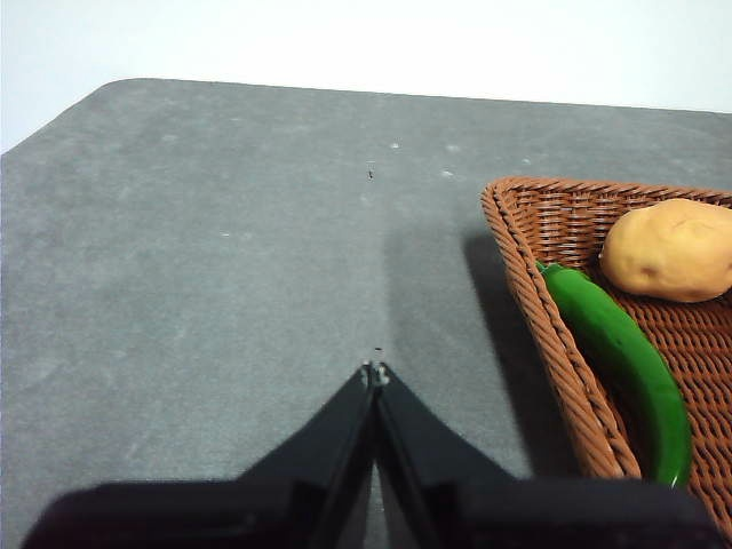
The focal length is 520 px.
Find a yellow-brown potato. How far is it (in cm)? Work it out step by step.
Location: (667, 251)
Edge pixels: (666, 200), (666, 297)
Span in pixels = 297 − 200 = 97 px
Physical span ≈ 6.1 cm
Distance from the camera = focal length × physical span / span in pixels = 520 × 6.1 / 97 = 32.7 cm
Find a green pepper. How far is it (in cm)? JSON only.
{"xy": [629, 365], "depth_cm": 25.2}
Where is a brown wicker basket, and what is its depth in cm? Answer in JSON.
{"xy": [544, 220], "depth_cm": 36.9}
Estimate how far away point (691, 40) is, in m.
0.72
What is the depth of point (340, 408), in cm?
10.4
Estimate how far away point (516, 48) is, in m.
0.72
